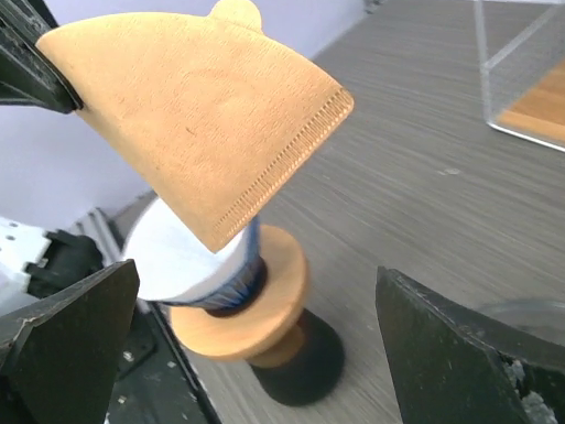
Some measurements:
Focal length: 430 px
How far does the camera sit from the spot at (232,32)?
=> 14.9 centimetres.
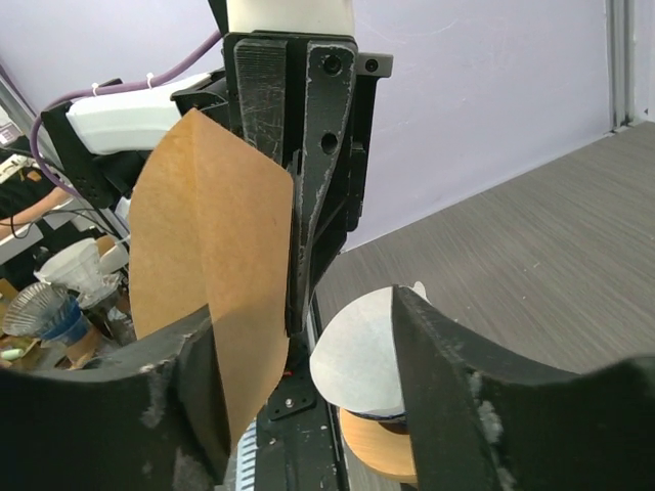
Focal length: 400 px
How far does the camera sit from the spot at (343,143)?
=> 19.2 centimetres.
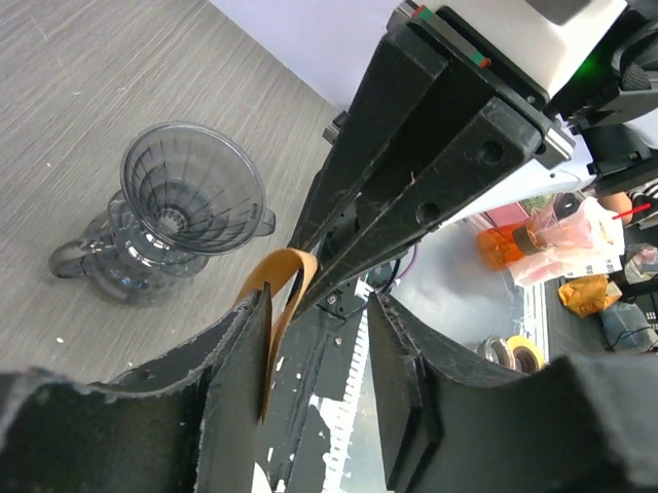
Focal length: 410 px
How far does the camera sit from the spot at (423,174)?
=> 14.8 centimetres.
